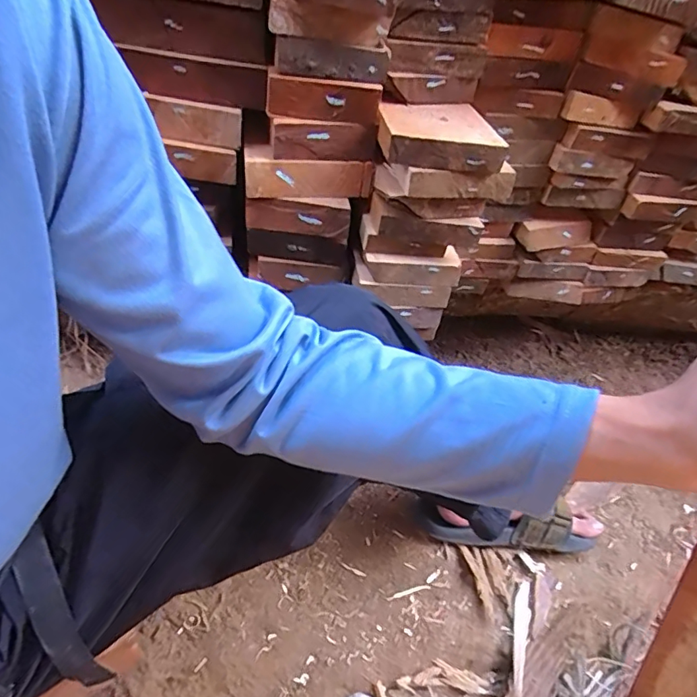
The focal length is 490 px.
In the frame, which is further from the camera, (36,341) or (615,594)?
(615,594)

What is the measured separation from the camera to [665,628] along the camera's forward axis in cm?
30.2

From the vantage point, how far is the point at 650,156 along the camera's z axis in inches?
26.87

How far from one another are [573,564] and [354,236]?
0.569 metres

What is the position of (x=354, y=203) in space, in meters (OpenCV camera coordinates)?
(0.008, -0.179, 0.609)

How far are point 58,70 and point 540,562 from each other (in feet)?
2.530

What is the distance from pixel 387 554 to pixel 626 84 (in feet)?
2.256

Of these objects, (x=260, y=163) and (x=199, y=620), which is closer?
(x=260, y=163)

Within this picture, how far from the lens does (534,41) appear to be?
578mm

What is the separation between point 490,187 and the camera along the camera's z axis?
0.547m

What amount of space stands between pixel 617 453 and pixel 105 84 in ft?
0.969

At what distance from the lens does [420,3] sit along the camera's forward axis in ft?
1.666

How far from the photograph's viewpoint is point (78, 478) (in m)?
0.380

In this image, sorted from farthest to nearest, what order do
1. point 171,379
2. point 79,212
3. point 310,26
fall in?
1. point 310,26
2. point 171,379
3. point 79,212

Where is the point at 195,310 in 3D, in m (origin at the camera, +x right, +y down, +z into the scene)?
(-0.083, -0.020, 0.265)

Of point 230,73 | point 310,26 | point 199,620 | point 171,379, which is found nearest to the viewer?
point 171,379

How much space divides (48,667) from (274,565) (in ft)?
1.082

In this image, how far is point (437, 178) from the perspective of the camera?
52.9 cm

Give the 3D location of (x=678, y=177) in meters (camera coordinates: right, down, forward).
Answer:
(0.477, -0.247, 0.714)

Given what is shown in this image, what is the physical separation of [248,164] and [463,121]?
0.807 ft

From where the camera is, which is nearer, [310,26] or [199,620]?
[310,26]

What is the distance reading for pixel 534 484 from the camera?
0.895 ft

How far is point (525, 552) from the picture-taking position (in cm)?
71.2
